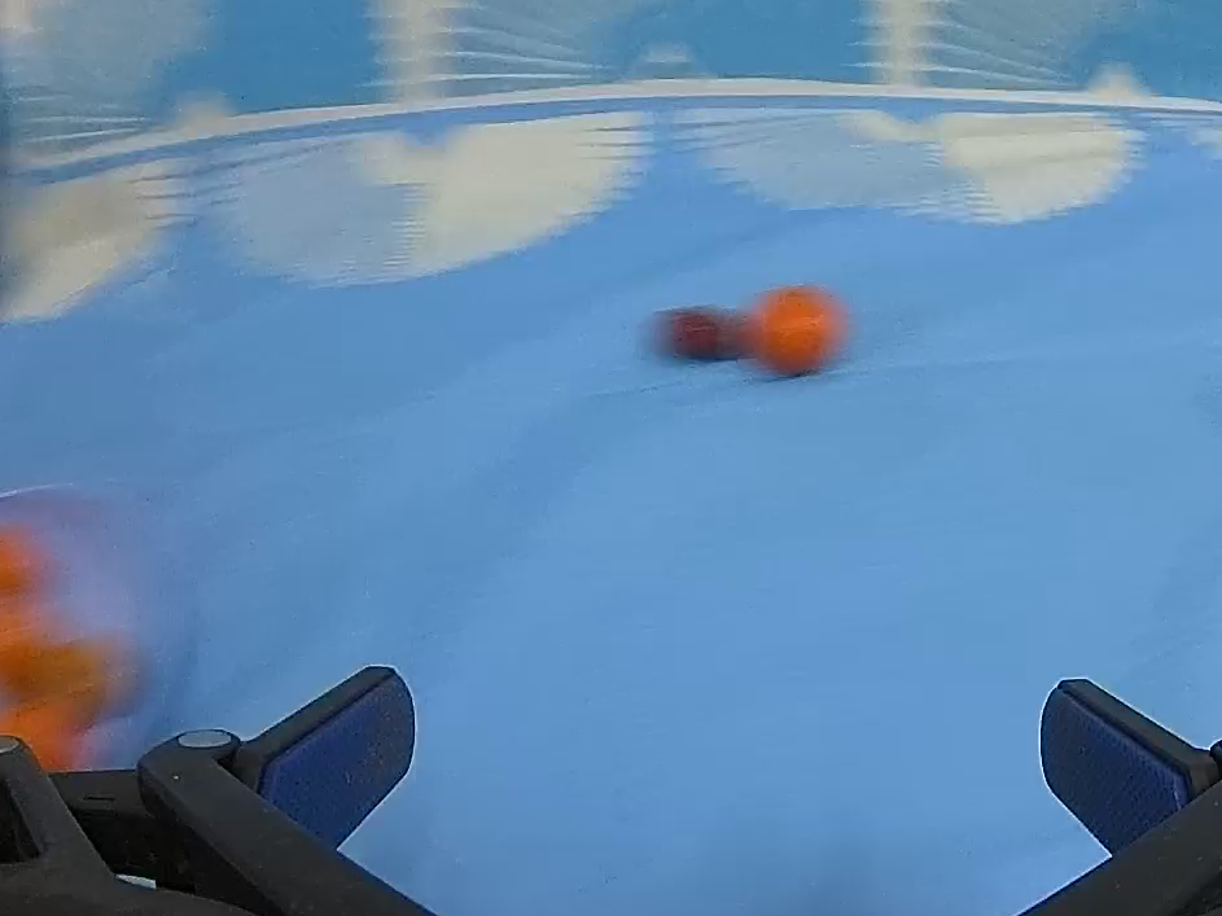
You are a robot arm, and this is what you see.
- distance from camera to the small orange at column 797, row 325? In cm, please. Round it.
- 37 cm
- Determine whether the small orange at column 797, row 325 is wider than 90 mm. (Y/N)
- N
